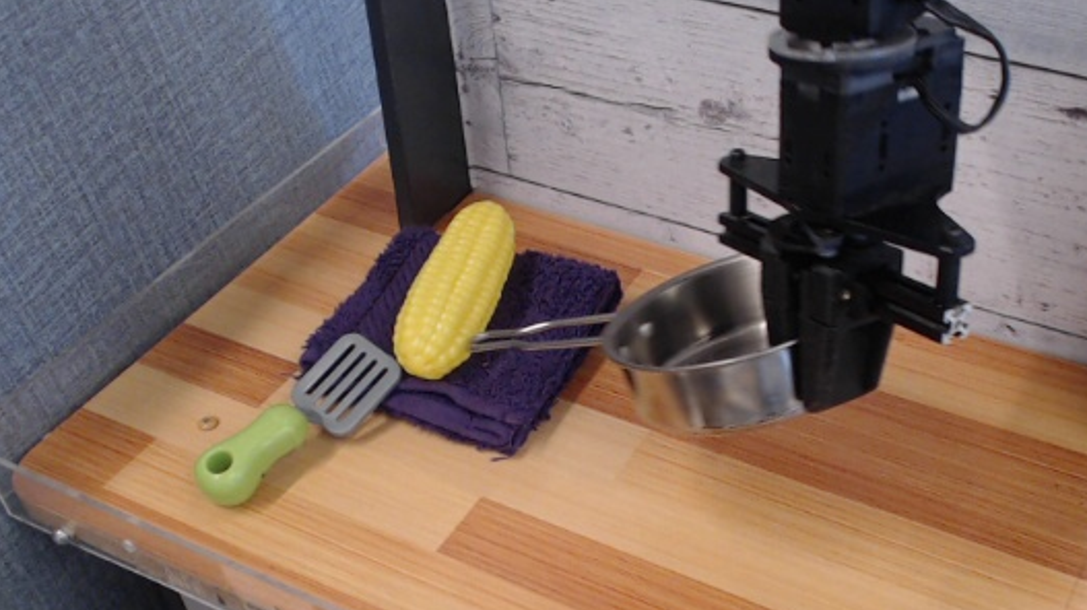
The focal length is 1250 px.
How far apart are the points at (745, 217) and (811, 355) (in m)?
0.055
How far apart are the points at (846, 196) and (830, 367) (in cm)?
5.2
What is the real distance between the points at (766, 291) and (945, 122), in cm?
7.1
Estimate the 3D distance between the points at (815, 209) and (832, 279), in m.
0.020
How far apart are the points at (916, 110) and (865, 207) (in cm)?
3.0
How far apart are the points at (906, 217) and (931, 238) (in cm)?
1.6
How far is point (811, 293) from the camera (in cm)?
36.7
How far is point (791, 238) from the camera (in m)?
0.377
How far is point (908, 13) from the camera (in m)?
0.344
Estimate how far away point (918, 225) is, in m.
0.342
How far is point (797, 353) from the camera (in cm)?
39.4
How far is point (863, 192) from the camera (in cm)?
35.2
